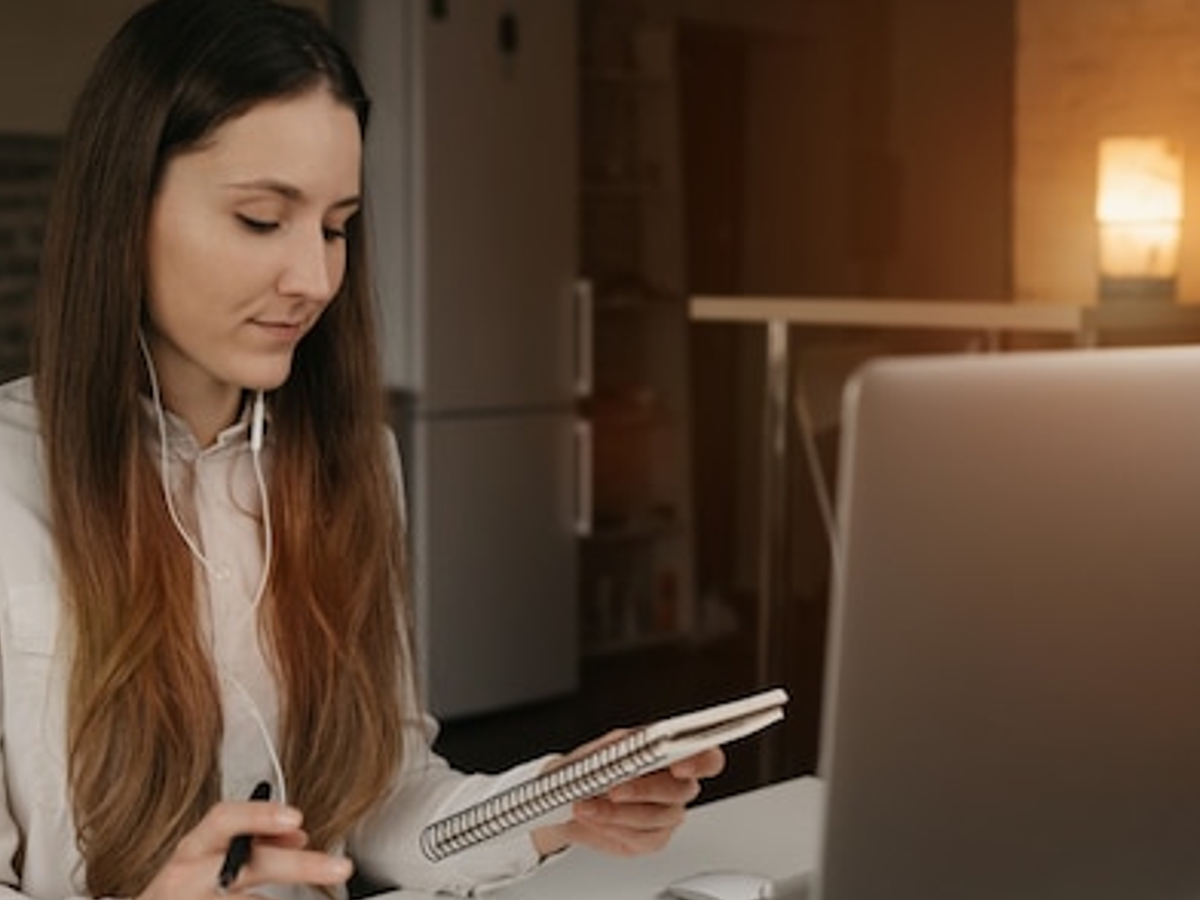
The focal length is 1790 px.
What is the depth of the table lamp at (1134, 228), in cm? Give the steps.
Opposite edges: (1139, 136), (1139, 301)
Real span ≈ 34.2 cm
Apparent span = 301 - 136 = 165 px
Depth = focal length * real span / apparent span = 1790 * 34.2 / 165 = 371.0 cm
